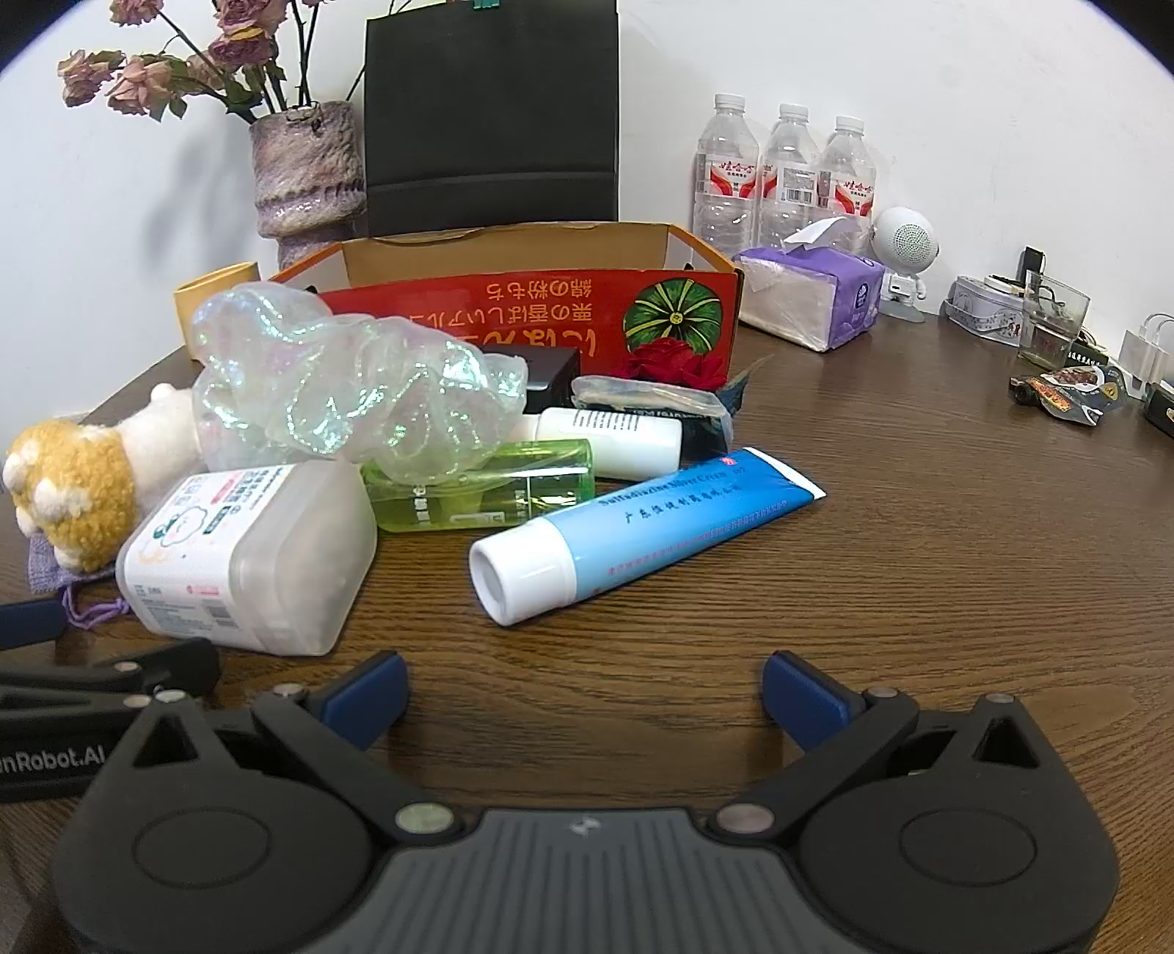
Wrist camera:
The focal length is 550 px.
Query: Should a planner that only sees the left half of the picture be able to grasp the crumpled iridescent bag at x=345, y=390?
Result: Yes.
Query: Which side border of the image, left or right, has more space between it and the crumpled iridescent bag at x=345, y=390?
Result: Right.
